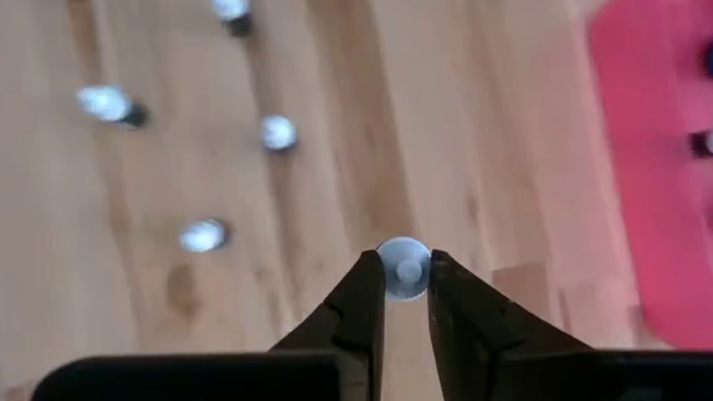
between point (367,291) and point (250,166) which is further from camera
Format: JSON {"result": "point (250,166)"}
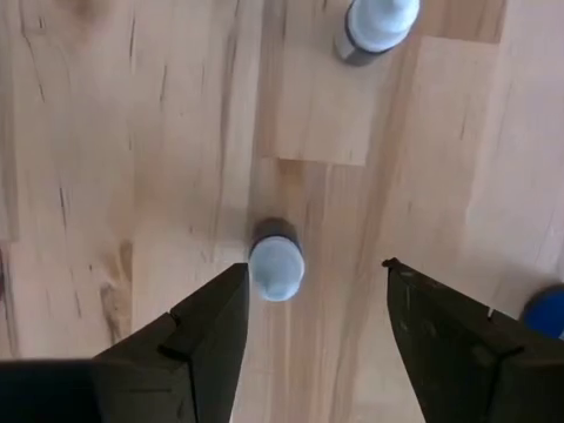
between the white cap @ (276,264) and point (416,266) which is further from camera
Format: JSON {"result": "point (416,266)"}
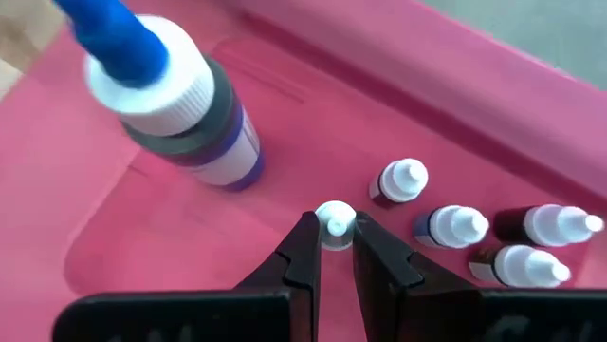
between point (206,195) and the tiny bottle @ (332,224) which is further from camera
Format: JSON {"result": "point (206,195)"}
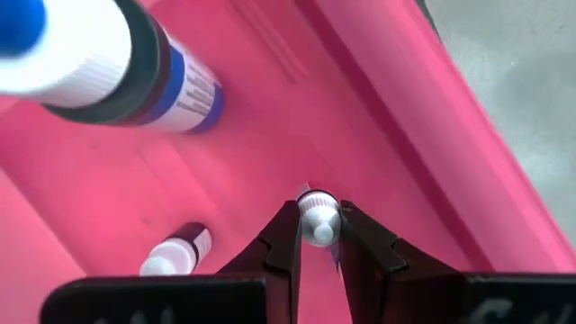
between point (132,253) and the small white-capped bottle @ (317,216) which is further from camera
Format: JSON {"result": "point (132,253)"}
